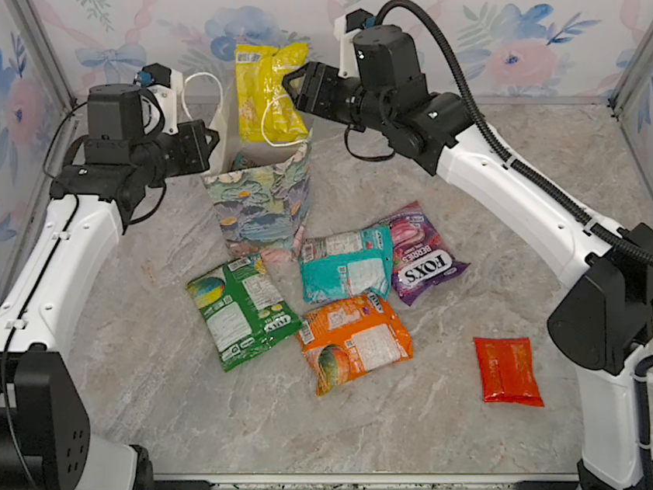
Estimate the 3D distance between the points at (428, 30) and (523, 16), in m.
0.598
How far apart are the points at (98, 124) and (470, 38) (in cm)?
78.5
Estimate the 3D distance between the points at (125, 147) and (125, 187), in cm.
5.4
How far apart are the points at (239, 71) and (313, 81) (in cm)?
17.5
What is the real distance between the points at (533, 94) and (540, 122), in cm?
9.3
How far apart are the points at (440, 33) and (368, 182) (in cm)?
52.7
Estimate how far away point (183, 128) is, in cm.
73.5
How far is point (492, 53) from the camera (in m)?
1.187
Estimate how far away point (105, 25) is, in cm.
112.4
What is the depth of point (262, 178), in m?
0.800
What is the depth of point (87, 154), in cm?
64.0
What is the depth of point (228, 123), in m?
0.901
